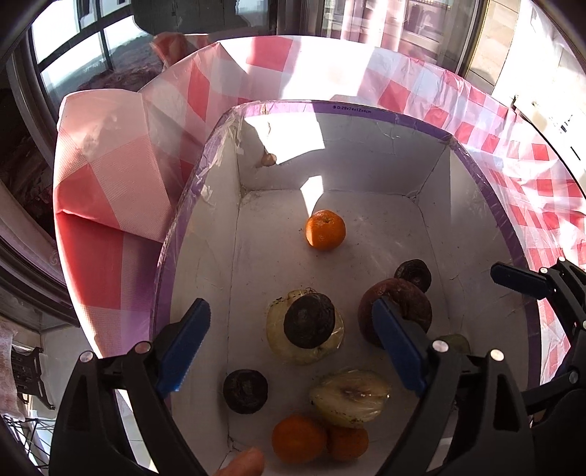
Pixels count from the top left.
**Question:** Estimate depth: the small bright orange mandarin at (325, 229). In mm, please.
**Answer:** Approx. 219 millimetres

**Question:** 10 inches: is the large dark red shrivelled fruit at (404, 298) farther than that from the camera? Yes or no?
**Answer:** No

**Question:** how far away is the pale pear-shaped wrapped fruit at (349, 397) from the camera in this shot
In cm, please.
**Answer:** Approx. 13.2 centimetres

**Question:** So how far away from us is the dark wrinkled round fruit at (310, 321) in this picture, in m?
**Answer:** Approx. 0.148 metres

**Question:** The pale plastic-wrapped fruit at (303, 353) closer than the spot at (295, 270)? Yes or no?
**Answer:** Yes

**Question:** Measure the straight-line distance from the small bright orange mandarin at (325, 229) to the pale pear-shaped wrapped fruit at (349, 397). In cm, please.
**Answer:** Approx. 15.2 centimetres

